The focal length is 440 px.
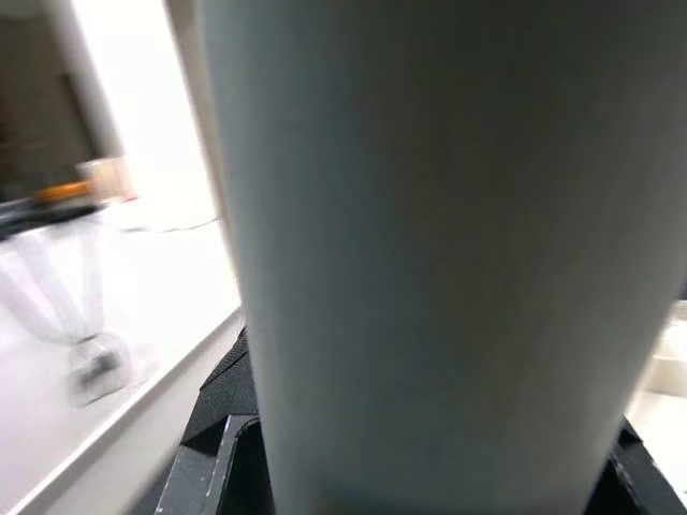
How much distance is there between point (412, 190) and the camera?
0.147 feet

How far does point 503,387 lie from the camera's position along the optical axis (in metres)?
0.052

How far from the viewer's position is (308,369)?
5.6 centimetres

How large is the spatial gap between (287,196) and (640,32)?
0.123 ft

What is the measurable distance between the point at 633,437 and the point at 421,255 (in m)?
0.050

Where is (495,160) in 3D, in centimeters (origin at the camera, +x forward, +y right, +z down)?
(4.3, 1.5, -0.9)

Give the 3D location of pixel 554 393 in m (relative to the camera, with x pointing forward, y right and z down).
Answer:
(0.054, 0.026, 0.017)

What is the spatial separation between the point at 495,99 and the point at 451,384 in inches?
1.28

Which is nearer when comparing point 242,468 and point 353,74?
point 353,74

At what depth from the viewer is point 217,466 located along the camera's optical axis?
6.1cm

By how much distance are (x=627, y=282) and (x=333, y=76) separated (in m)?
0.040

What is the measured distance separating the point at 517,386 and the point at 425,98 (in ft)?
0.116

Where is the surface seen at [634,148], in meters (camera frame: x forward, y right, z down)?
(0.043, 0.029, -0.010)

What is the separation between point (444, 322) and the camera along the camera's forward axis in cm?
4.9

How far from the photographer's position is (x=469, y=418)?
54 millimetres

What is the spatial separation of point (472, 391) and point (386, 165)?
29mm

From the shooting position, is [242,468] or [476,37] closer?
[476,37]

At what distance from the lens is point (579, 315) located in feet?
0.160

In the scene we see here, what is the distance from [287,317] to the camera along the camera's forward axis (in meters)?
0.055

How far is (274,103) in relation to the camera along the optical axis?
0.047m
